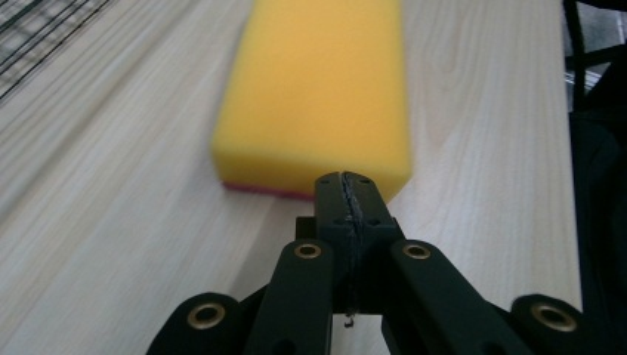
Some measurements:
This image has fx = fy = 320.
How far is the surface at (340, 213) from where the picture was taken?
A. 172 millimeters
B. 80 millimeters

B

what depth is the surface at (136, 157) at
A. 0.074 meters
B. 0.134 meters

B

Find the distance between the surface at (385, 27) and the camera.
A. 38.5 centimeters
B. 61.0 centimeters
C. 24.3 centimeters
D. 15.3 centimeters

D

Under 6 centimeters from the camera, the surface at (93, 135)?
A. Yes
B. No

B

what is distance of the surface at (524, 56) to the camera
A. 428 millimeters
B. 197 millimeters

B

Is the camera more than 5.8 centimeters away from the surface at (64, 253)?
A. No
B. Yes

B

